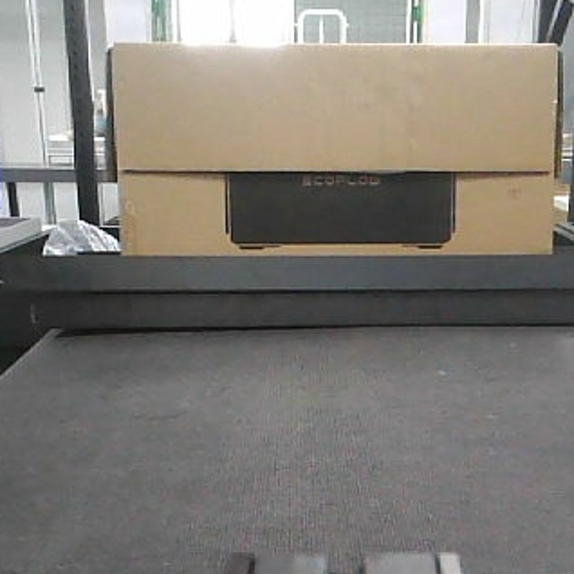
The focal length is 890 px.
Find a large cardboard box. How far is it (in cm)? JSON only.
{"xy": [334, 147], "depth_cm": 105.0}
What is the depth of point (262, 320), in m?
0.924
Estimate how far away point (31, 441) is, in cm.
64.0
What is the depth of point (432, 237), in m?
0.985
